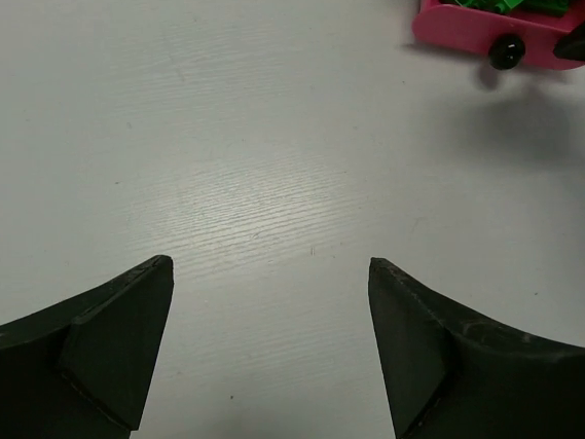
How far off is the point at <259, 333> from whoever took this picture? About 32.3 cm.
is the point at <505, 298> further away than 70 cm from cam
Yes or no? no
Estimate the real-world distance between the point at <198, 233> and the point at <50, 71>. I'd say 19.4 cm.
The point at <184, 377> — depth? The point at <184, 377> sits about 30.8 cm away.
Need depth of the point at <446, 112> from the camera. Looks like 38.9 cm.
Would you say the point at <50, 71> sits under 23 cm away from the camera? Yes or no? no
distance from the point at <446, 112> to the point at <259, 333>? My estimate is 26.9 cm.
